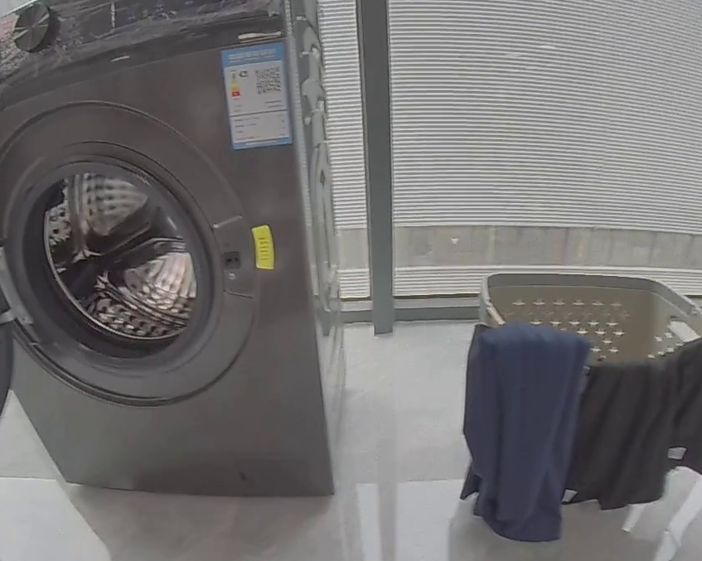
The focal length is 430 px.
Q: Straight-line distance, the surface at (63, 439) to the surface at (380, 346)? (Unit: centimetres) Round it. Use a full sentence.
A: The estimated distance from the surface at (380, 346) to the surface at (63, 439) is 84 cm.
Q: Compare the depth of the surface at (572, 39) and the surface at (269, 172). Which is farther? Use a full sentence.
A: Of the surface at (572, 39) and the surface at (269, 172), the camera is farther from the surface at (572, 39).
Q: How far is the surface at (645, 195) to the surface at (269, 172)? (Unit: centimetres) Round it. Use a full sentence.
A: A string stretched from the surface at (645, 195) to the surface at (269, 172) would measure 131 cm.
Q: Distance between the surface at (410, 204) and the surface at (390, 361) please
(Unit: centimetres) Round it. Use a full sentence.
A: distance from the surface at (410, 204) to the surface at (390, 361) is roughly 48 cm
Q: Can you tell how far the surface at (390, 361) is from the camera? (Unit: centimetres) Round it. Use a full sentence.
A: The photo places the surface at (390, 361) at a depth of 115 cm.
